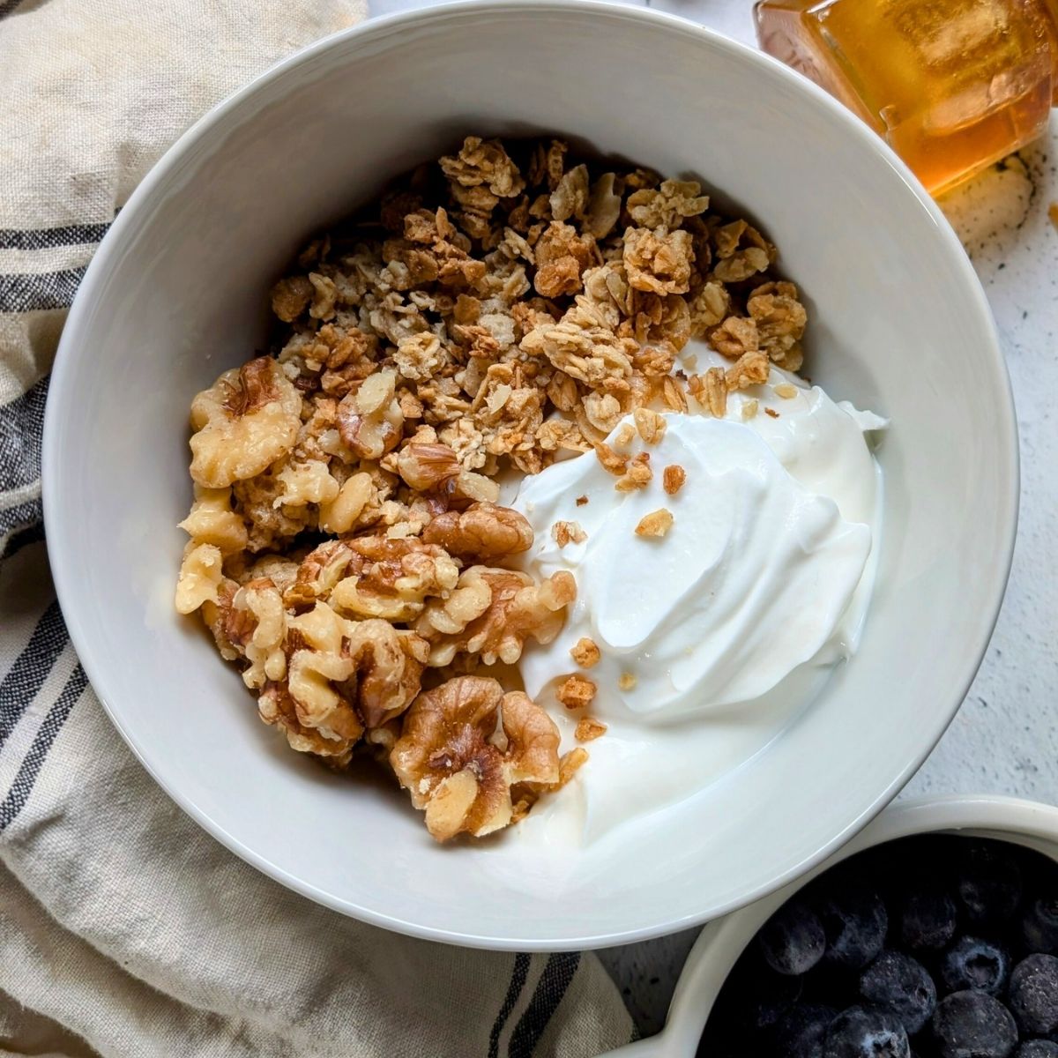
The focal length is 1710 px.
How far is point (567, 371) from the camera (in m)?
0.286
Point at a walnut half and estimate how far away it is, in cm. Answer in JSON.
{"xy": [472, 755], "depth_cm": 27.7}
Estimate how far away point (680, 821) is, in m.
0.280
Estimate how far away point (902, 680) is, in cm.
27.3
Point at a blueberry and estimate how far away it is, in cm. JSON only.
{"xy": [988, 882], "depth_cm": 30.7}
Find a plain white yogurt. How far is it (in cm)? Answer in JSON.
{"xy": [704, 594], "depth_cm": 28.2}
